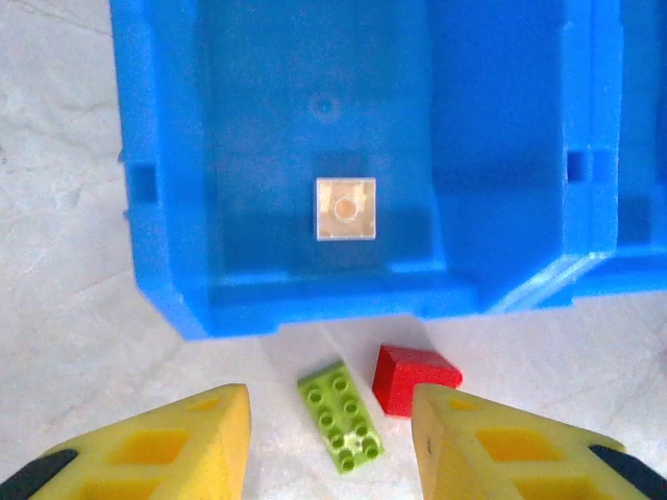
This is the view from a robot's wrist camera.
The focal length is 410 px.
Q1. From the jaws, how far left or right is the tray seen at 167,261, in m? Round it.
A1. left: 0.05 m

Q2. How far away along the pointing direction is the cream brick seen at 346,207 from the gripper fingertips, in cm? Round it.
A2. 14 cm

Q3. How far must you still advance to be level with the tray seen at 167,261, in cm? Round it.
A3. 4 cm

